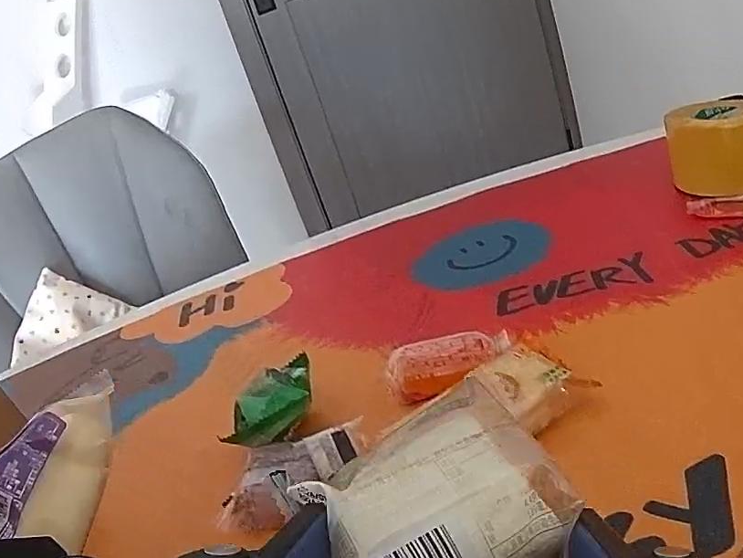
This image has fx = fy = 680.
Looking at the picture, what's the actual width of the green packet at [271, 403]? Roughly is fine.
0.03 meters.
